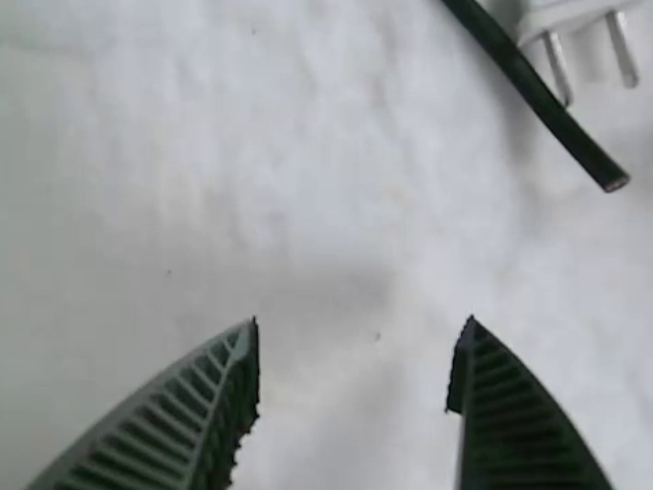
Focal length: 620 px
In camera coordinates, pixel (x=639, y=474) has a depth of 14 cm.
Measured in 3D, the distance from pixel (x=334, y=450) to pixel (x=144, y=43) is 11 cm.
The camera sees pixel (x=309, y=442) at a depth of 15 cm.
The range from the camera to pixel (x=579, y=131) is 13 cm.
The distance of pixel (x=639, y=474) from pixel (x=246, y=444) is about 9 cm.
